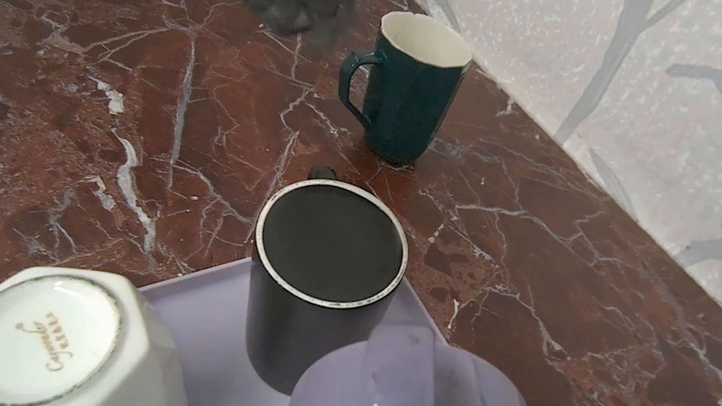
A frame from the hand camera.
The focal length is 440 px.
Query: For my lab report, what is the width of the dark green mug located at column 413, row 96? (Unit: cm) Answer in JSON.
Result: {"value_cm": 9.6}
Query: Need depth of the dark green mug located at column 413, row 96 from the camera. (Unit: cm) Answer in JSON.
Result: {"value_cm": 37.6}
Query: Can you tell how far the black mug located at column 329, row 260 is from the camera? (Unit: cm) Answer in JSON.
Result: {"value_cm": 22.1}
